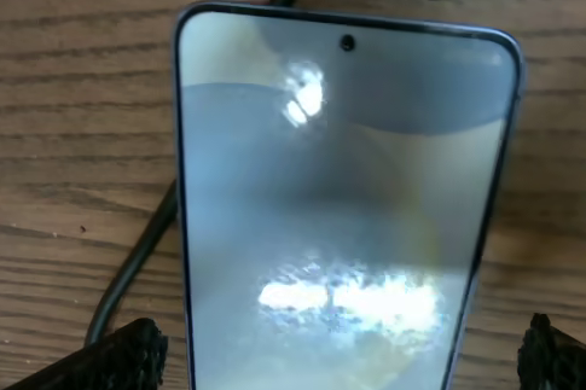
- horizontal and vertical TCP correction for the phone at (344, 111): Right 0mm; up 52mm
